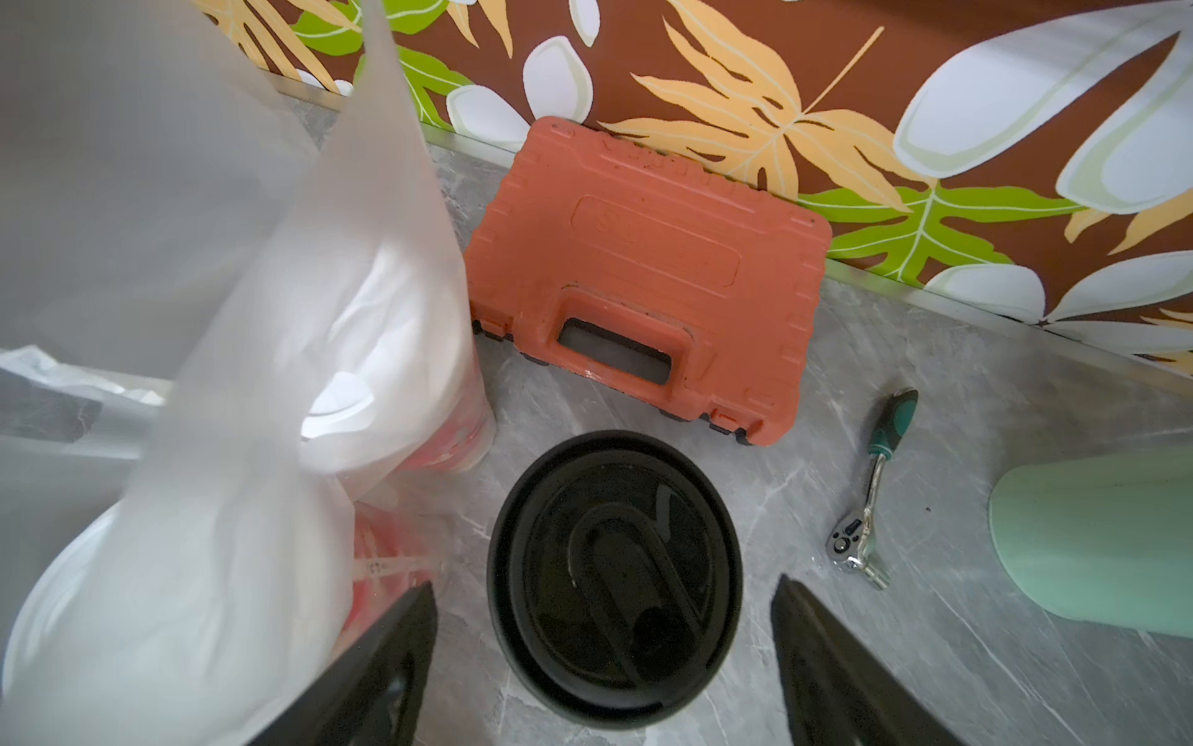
To get to the orange tool case at (644, 278) in this view, which way must the ratchet slide, left or right?
=> left
To get to the ratchet, what vertical direction in the photo does the orange tool case at (644, 278) need to move in?
=> down
Hey, quick question: would the orange tool case at (644, 278) be narrow enough for the gripper if the fingers open to 0.13 meters? Write 1 for yes and 0 for no.
=> 0
